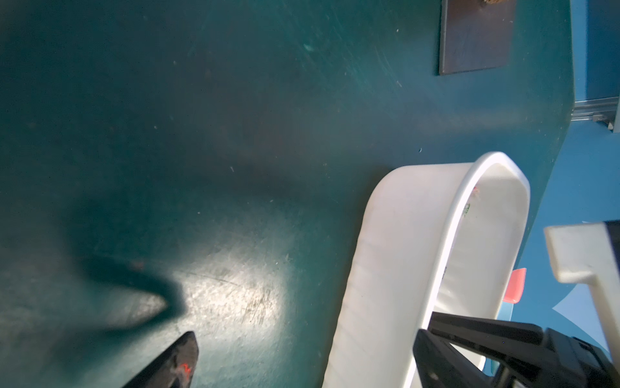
**gripper axis vs the shallow white plastic tray @ (444, 214): inside 4 centimetres?
(A) Yes (B) No**
(B)

**Along the gripper's forward direction, how far do the fingertips have left to the shallow white plastic tray @ (444, 214)? Roughly is fine.**
3 centimetres

